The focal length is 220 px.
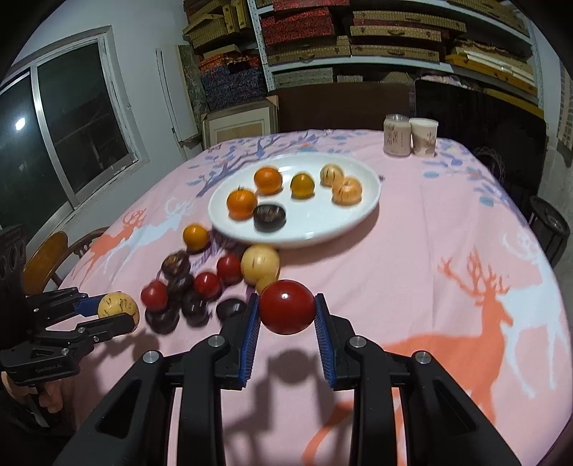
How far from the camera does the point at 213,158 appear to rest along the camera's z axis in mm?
622

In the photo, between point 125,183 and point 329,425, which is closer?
point 329,425

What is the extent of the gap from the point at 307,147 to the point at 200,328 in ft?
1.627

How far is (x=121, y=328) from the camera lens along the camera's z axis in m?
0.132

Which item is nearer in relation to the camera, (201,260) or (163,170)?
(201,260)

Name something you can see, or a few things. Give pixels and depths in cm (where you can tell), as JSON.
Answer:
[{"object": "red fruit", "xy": [287, 312], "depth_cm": 10.5}, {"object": "wooden chair", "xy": [46, 258]}]

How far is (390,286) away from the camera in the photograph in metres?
0.201

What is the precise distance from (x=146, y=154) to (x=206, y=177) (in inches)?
44.77

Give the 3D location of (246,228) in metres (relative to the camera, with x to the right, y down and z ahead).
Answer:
(-0.058, -0.022, 0.302)

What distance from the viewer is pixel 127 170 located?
1118 millimetres

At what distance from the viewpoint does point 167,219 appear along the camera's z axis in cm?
38.6

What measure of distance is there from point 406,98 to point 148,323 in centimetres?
145.7

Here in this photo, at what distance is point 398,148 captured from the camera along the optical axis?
418mm

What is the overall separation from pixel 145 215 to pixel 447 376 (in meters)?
0.532

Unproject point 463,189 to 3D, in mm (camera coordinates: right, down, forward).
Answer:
(311, -97, 291)

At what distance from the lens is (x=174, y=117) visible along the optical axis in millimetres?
1290

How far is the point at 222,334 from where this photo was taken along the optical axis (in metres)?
0.086

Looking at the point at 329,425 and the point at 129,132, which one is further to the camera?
the point at 129,132
